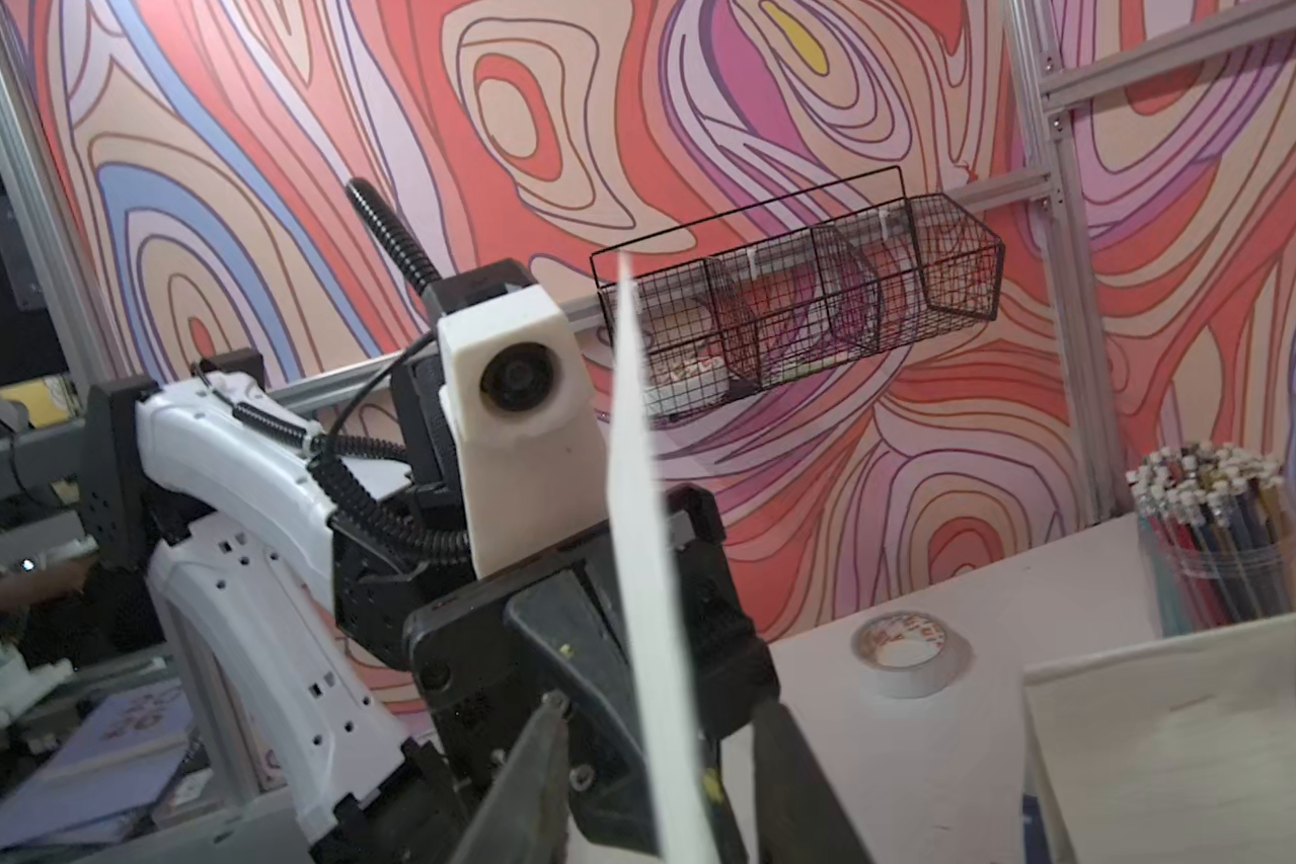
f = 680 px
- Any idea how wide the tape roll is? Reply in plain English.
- The physical width of the tape roll comes out to 3.4 inches.
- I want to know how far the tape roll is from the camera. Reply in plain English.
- The range from the camera to the tape roll is 24.9 inches.
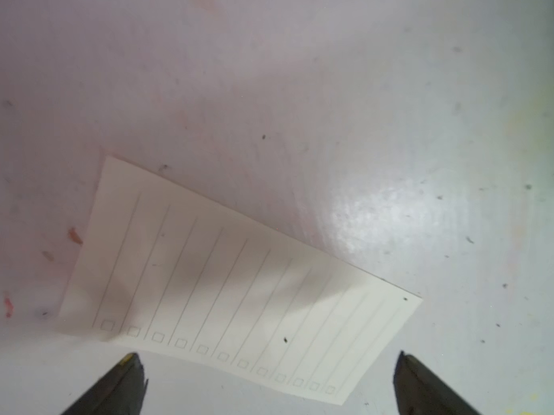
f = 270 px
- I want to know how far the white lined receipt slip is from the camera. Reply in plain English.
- The range from the camera to the white lined receipt slip is 4.2 inches.
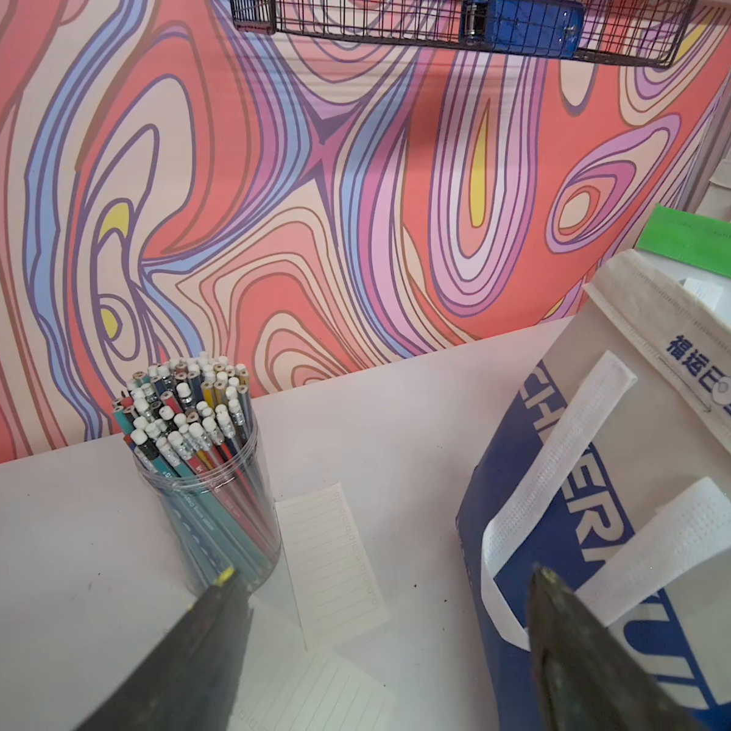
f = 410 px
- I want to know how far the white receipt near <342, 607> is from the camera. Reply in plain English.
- The range from the camera to the white receipt near <342, 607> is 13.6 inches.
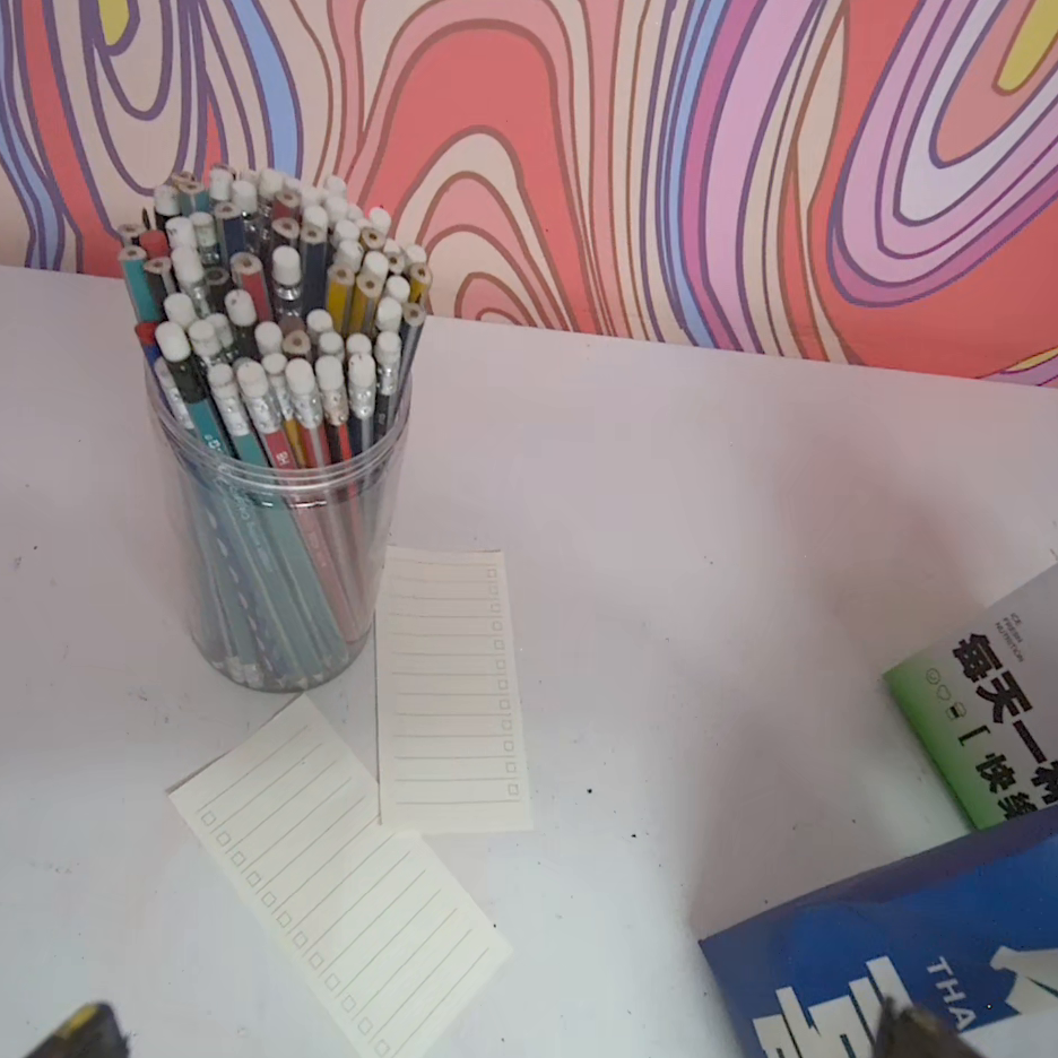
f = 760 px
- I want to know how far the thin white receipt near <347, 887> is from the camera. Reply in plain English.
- The range from the camera to the thin white receipt near <347, 887> is 12.5 inches.
